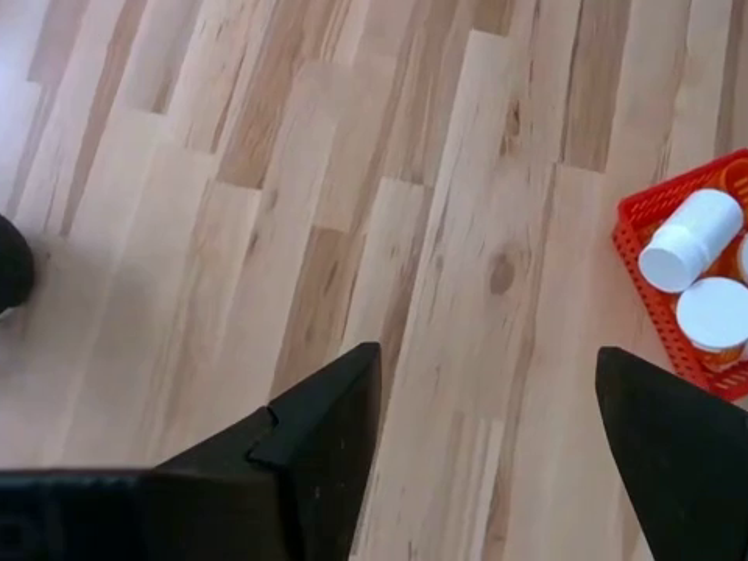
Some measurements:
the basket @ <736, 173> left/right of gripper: right
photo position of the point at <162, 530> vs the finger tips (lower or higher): lower
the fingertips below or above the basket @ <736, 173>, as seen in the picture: below
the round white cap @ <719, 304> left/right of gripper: right
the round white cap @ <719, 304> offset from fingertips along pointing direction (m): 0.188
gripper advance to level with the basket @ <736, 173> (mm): 267
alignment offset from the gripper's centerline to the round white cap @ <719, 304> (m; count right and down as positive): (0.153, 0.060)
